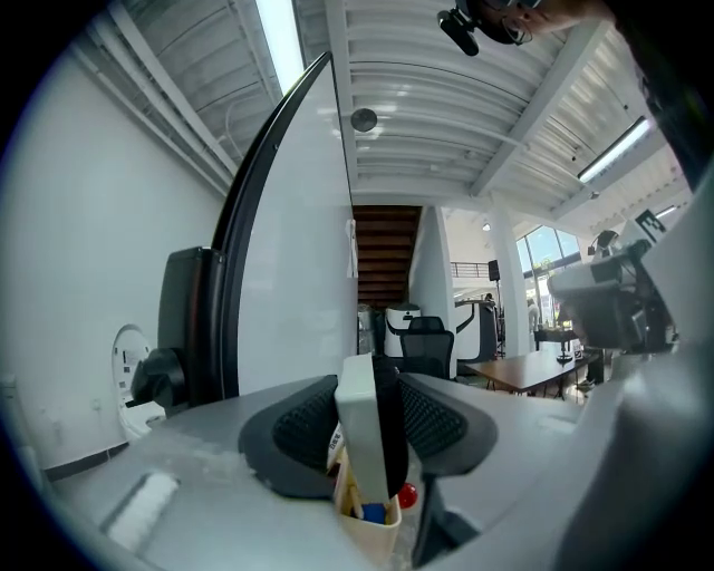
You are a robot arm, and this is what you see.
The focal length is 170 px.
| eraser (x, y) | (374, 429) |
| camera-to-spot at (211, 318) distance (meters) | 0.06 |
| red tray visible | NO |
